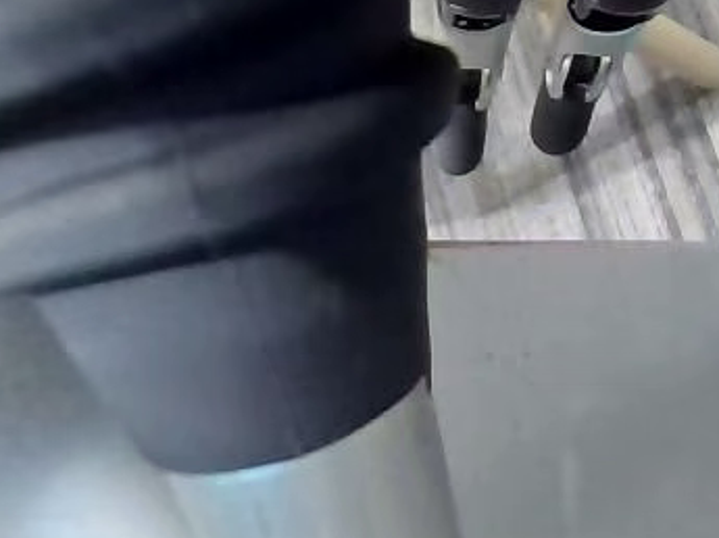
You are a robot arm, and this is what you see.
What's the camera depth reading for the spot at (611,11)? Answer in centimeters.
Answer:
11.0 centimeters
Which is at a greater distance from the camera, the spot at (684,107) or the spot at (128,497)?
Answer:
the spot at (684,107)
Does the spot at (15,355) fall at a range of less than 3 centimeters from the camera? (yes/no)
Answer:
no
